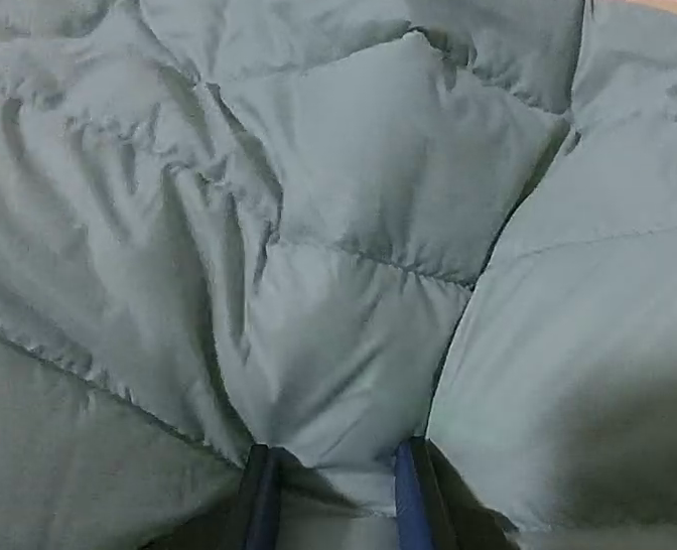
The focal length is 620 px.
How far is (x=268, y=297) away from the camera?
5.07 inches

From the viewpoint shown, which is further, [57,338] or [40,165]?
[40,165]

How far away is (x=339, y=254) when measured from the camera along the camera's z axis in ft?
0.43

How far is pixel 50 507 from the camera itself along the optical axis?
103 millimetres

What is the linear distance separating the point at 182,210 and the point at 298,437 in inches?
2.33

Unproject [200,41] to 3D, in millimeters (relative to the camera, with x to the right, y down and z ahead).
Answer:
(-43, -75, 183)

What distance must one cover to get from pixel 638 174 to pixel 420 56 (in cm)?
6.2

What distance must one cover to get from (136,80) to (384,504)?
0.13m

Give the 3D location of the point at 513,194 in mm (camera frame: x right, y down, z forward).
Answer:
(42, -19, 142)

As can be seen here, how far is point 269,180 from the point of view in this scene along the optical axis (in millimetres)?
146

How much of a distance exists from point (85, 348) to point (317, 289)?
0.168 ft

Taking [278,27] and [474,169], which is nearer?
[474,169]

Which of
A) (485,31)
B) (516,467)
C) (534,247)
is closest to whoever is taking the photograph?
(516,467)

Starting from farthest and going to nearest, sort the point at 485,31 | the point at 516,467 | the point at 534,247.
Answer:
the point at 485,31 → the point at 534,247 → the point at 516,467

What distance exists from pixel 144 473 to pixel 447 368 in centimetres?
6.5

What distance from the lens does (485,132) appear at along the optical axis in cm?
14.6

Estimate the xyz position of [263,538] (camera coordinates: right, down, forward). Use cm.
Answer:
(-1.2, 4.1, 9.0)

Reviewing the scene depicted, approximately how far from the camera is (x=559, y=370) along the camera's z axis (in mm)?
109

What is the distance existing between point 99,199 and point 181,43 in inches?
2.87

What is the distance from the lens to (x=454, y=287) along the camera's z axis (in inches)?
5.24

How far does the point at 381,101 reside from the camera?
144 mm

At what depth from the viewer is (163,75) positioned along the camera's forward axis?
17.0 centimetres

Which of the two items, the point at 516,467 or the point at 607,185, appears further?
the point at 607,185
